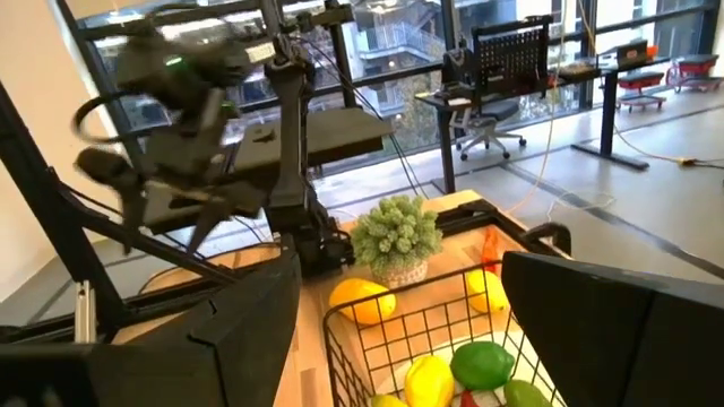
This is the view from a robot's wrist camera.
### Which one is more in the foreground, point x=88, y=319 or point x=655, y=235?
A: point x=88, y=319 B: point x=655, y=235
A

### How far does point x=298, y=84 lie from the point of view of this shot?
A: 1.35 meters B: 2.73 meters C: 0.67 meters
C

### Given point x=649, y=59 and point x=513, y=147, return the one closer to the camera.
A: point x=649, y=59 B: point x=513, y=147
A

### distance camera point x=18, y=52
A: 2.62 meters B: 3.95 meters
A

